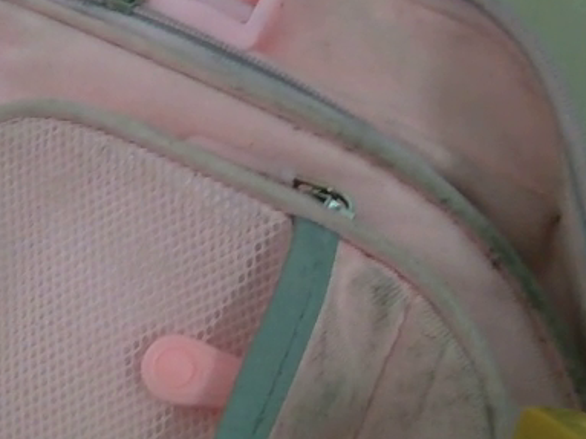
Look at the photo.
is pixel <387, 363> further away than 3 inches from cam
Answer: yes
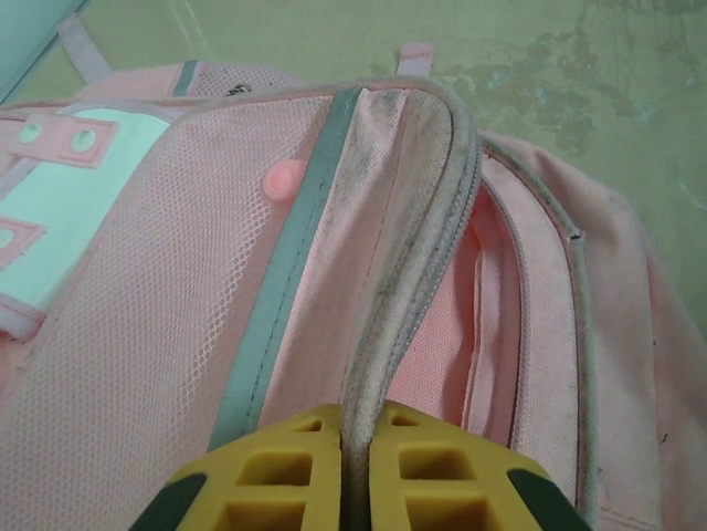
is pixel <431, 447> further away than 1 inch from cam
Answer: yes
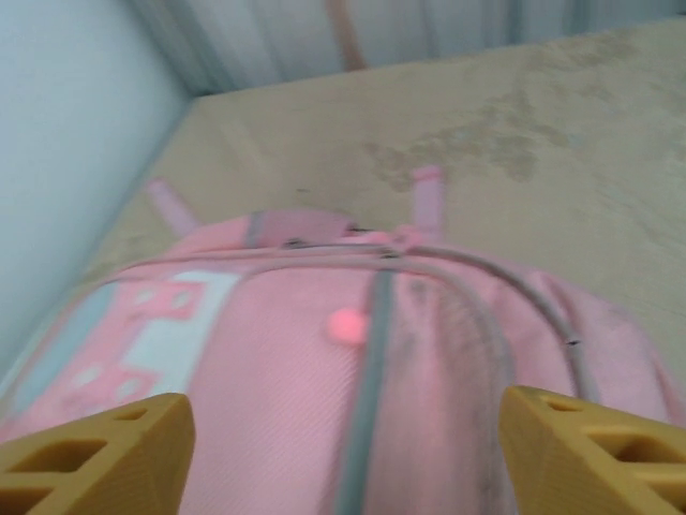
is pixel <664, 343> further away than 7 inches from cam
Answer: yes
